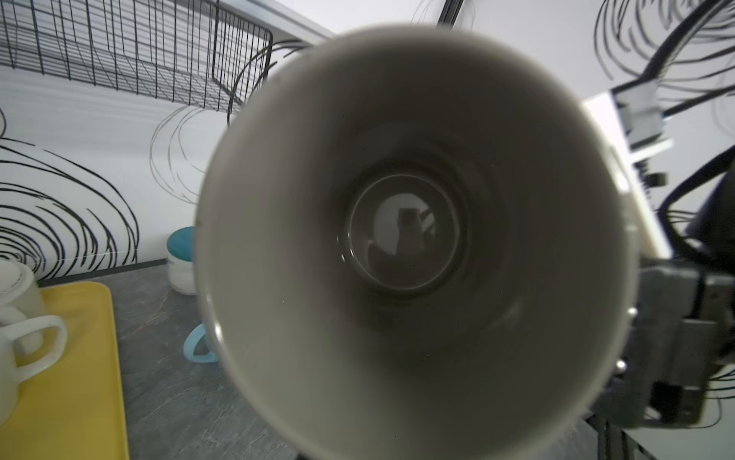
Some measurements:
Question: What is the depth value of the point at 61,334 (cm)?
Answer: 28.0 cm

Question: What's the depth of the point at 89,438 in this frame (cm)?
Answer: 26.2 cm

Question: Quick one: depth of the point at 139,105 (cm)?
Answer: 37.6 cm

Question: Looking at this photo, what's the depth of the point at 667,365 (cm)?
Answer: 10.6 cm

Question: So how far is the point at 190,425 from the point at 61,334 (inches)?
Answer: 6.6 in

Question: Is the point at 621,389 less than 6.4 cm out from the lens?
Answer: no

